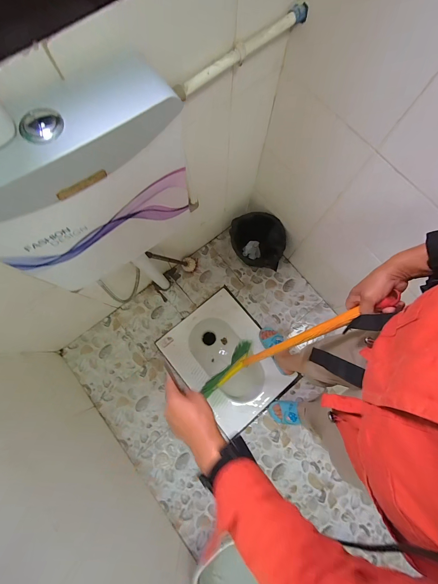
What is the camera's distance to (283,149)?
2.787ft

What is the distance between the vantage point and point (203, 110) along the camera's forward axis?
2.147 ft

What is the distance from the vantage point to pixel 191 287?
1268mm

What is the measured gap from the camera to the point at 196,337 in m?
1.37

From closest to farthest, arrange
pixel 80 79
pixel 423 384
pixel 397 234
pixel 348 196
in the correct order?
1. pixel 423 384
2. pixel 80 79
3. pixel 397 234
4. pixel 348 196

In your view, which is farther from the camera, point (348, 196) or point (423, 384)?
point (348, 196)

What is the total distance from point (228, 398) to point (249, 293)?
1.699 feet

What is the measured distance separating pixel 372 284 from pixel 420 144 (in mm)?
321

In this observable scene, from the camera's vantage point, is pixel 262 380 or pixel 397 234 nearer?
pixel 397 234

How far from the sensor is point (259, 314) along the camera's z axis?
125.5cm

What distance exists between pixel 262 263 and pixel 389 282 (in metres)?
0.69

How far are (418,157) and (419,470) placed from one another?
59.6 centimetres

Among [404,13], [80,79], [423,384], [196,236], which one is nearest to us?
[423,384]

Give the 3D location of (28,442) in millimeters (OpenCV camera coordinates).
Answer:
(-690, 545, 919)

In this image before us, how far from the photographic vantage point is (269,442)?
1147 mm

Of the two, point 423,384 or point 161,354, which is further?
point 161,354

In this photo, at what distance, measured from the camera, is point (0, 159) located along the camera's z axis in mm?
325

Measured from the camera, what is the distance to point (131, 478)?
107.8cm

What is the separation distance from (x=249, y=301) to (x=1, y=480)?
1.09m

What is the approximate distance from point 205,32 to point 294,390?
50.33 inches

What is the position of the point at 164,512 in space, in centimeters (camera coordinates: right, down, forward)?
(-22.9, 92.2, 106.1)

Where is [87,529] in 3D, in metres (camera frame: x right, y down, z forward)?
(-0.427, 0.767, 0.820)

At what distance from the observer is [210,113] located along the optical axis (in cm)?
67.1
